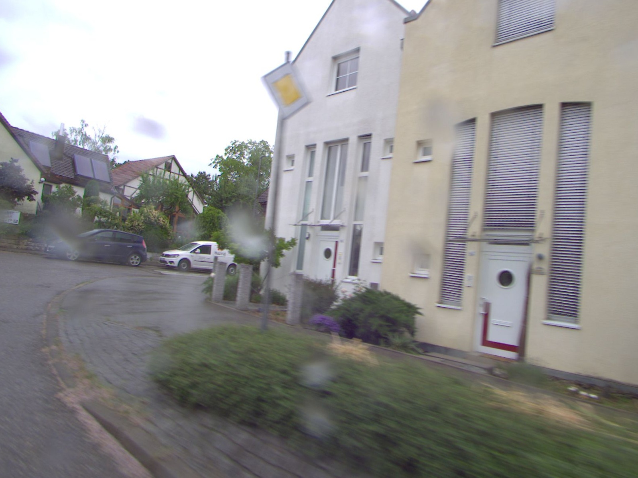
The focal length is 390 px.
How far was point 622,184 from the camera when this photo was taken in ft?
22.1

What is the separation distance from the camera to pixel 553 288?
7288 millimetres

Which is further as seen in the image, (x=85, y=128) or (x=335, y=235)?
(x=85, y=128)

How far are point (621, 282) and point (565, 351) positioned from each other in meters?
1.46

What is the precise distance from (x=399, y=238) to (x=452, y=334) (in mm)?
2466

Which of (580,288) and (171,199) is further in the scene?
(171,199)

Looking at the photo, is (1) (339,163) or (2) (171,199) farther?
(2) (171,199)

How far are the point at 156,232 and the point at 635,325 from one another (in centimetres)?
2298

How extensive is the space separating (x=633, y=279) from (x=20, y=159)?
94.9ft

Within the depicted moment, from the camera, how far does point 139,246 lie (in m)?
19.6

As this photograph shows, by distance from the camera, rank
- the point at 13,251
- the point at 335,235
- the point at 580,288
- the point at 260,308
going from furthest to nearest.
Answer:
the point at 13,251 > the point at 335,235 > the point at 260,308 > the point at 580,288

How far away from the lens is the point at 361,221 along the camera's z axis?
39.8ft

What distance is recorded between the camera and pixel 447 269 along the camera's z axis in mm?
8686

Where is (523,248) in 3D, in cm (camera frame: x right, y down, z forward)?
(408, 19, 781)

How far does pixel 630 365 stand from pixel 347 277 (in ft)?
21.5

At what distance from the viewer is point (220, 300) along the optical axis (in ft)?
31.5

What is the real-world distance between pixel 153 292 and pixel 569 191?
31.7 ft

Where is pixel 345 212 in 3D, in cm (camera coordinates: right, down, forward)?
(78, -74, 1136)

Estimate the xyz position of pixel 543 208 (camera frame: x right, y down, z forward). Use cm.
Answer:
(429, -56, 748)

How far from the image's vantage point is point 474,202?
8.34 meters

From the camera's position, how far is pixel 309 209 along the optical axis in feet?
41.6

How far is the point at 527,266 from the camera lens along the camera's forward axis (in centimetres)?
769

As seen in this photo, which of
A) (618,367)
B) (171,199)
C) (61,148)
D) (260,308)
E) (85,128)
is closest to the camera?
(618,367)
